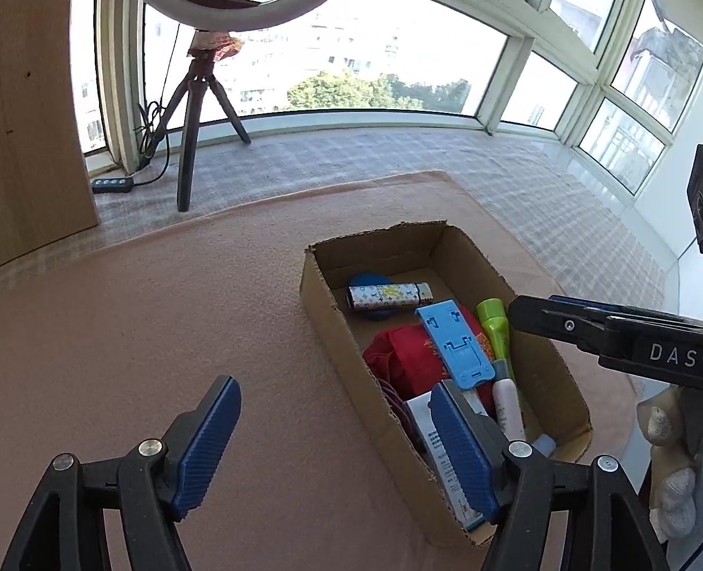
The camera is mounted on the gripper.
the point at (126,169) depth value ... 38.4 cm
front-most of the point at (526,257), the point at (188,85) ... The point at (188,85)
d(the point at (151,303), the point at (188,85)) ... 25.9 cm
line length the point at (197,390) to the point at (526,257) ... 46.7 cm
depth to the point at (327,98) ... 57.4 cm
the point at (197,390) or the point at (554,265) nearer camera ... The point at (197,390)
